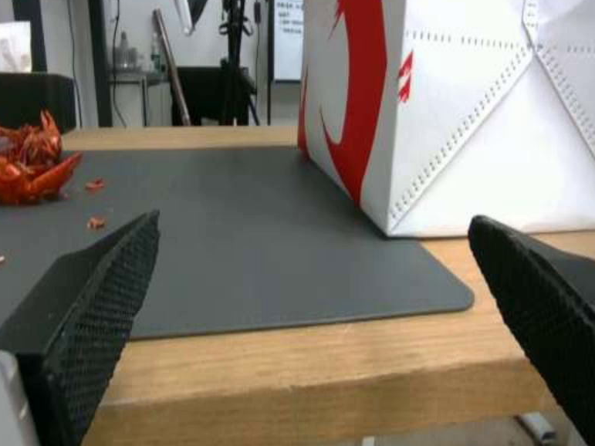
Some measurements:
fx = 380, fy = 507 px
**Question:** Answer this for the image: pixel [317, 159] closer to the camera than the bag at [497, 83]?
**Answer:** No.

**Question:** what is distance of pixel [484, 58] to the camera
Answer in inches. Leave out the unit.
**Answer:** 8.4

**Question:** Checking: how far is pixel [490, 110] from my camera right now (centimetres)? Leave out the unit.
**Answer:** 22.1

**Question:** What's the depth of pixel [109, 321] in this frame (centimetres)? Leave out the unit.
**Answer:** 8.5

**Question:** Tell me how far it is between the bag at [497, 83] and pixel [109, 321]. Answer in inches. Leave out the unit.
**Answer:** 8.7

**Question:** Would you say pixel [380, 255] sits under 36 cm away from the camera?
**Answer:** Yes.

